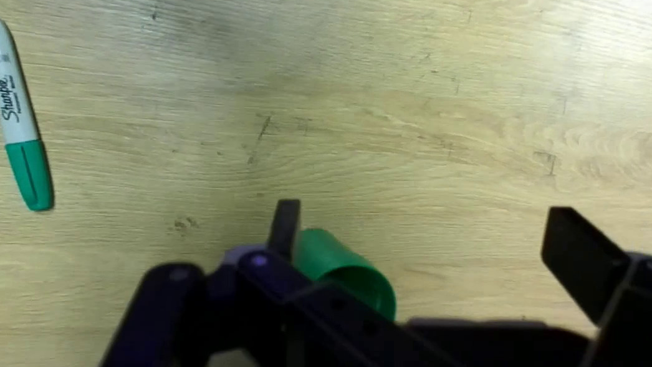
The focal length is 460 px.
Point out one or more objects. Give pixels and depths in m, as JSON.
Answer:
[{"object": "marker", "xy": [15, 114], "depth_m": 0.325}]

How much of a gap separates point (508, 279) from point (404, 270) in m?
0.121

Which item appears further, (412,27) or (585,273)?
(412,27)

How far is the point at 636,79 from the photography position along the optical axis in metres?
0.472

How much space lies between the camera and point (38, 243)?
1.171ft

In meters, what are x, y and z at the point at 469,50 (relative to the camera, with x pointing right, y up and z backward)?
(0.131, 0.123, -0.418)

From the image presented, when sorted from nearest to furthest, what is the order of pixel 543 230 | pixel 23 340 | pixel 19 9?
1. pixel 19 9
2. pixel 23 340
3. pixel 543 230

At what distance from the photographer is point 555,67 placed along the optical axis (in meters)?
0.445

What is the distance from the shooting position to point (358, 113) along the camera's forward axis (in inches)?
15.87

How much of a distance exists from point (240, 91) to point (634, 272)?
1.029 feet

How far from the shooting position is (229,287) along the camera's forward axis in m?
0.113

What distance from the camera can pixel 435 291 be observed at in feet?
1.505

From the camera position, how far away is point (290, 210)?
147mm

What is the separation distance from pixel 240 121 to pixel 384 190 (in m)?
0.145

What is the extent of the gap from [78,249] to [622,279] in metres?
0.369

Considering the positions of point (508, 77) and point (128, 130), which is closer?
point (128, 130)

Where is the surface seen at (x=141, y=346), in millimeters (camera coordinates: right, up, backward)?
(-34, -30, -86)

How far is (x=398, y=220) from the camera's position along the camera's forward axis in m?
0.433
